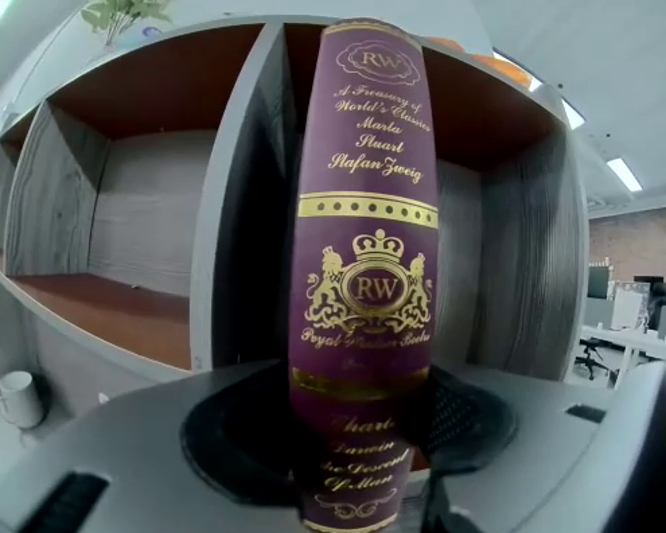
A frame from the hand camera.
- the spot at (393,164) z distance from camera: 0.068 m.
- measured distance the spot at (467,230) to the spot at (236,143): 0.261 m.
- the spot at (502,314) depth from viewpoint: 0.180 m.
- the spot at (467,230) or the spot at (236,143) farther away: The spot at (467,230).
